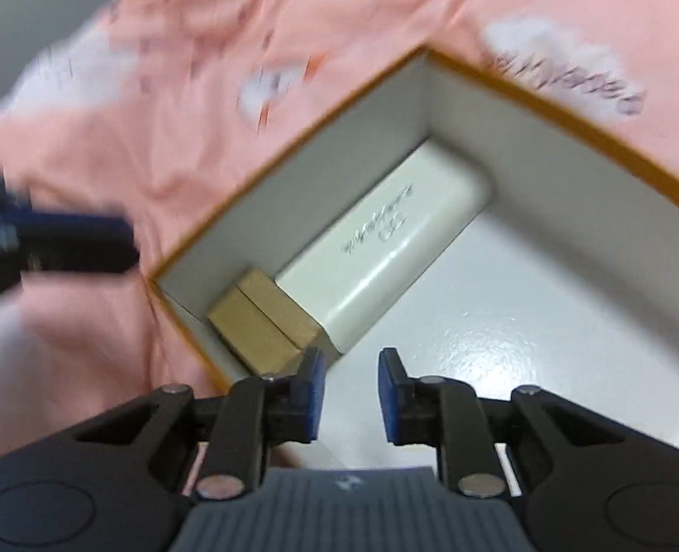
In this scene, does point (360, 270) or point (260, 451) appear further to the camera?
point (360, 270)

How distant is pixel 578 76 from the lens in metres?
0.30

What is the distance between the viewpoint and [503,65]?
1.126 ft

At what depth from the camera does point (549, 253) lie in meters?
0.29

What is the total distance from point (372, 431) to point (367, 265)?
0.11 meters

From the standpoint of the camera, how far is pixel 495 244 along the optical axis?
307mm

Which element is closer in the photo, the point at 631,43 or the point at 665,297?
the point at 665,297

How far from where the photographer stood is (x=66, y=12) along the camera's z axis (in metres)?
0.96

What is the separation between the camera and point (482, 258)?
305 millimetres

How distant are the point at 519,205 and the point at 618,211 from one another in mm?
80

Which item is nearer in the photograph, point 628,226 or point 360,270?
point 628,226

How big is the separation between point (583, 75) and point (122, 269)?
36.4 centimetres

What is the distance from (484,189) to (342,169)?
0.10m

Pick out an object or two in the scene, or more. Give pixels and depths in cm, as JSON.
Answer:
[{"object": "orange-edged carton", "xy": [628, 162], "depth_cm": 18.4}, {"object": "white box", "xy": [390, 245], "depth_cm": 29.4}]

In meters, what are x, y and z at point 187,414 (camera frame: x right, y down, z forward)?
(-0.031, 0.029, 0.084)

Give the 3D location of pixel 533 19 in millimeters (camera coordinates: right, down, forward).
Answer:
(177, -234, 332)

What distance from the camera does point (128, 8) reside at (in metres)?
0.41

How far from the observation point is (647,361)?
247mm
